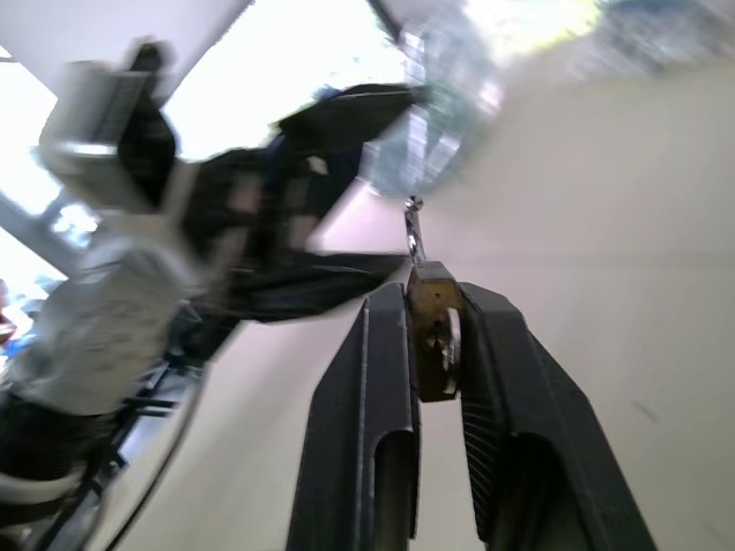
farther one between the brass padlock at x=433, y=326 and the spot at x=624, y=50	the spot at x=624, y=50
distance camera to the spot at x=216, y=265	17.8 centimetres
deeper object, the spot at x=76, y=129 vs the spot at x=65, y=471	the spot at x=65, y=471
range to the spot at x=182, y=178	16.5 centimetres
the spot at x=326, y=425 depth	6.1 centimetres
